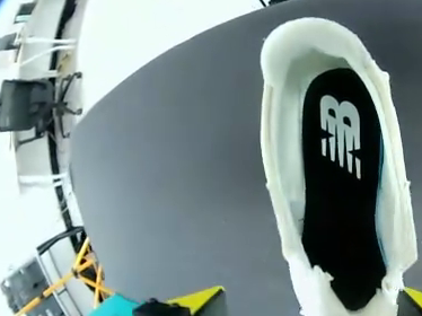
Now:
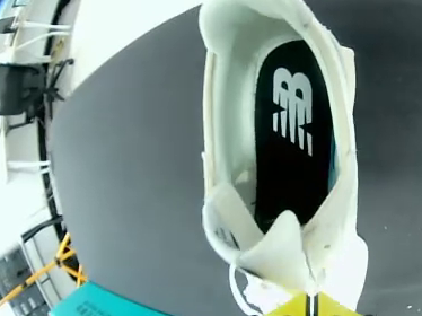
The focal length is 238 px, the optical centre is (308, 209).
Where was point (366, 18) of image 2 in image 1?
[388, 34]
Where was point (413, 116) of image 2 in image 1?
out of view
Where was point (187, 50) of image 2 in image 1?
[213, 68]
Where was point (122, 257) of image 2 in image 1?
[154, 272]
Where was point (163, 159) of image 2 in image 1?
[196, 177]
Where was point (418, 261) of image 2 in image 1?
out of view
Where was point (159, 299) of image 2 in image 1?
hidden
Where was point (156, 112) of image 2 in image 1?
[185, 131]
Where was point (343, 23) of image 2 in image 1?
[367, 39]
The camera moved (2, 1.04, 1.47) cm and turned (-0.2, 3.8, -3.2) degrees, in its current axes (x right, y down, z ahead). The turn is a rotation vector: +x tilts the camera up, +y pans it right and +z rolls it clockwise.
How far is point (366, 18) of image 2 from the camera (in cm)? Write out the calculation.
In image 1: (388, 34)
Lens distortion: too large to triangulate
Depth ≈ 15.0 cm
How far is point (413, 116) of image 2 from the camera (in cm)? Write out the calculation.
In image 1: out of view, so can't triangulate
Depth ≈ 17.3 cm
